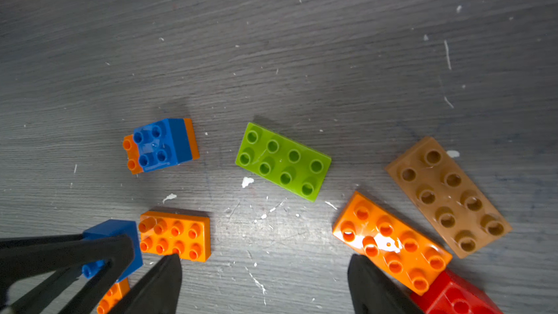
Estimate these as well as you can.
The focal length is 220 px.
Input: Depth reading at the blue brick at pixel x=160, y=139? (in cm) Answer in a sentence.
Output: The blue brick at pixel x=160, y=139 sits 15.5 cm from the camera.
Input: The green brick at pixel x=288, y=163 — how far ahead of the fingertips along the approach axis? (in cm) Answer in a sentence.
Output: The remaining forward travel before the fingers are even with the green brick at pixel x=288, y=163 is 6.8 cm.
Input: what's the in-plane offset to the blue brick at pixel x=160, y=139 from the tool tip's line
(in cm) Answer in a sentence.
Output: Getting the TCP in line with the blue brick at pixel x=160, y=139 takes 7.9 cm to the left and 1.8 cm up.
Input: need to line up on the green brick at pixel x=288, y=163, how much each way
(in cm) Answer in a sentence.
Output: The end effector points straight at the green brick at pixel x=288, y=163 after shifting 1.0 cm to the right and 0.4 cm up.
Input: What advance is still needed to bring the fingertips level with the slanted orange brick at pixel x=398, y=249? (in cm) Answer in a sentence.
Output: Along the gripper's pointing direction, the slanted orange brick at pixel x=398, y=249 lies ahead of the fingertips by 3.4 cm.
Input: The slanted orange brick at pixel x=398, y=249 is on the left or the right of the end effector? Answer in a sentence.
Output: Compared with the jaws, the slanted orange brick at pixel x=398, y=249 is off to the right.
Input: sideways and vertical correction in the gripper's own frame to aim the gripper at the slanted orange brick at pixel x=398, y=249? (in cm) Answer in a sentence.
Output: The in-plane displacement from the gripper axis to the slanted orange brick at pixel x=398, y=249 amounts to 7.9 cm to the right and 3.3 cm down.
